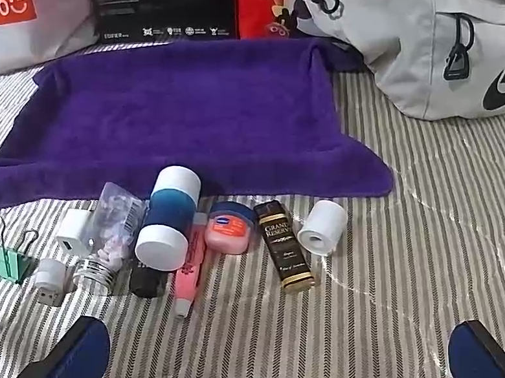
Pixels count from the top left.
[request] Which has the narrower real-world width, the white roll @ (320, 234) or the grey Nike bag @ (457, 30)?
[reply] the white roll
[request] Should the grey Nike bag @ (457, 30) go down or up in the frame in order to reach the purple towel @ (241, 112)?
[reply] down
[request] For the white roll to reach the purple towel @ (241, 112), which vertical direction in the image does it need to move?
[reply] up
